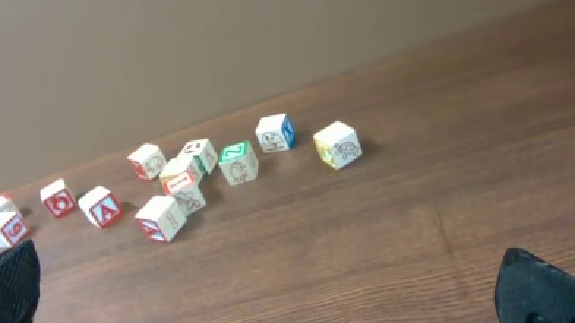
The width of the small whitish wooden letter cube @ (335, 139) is 4 cm.
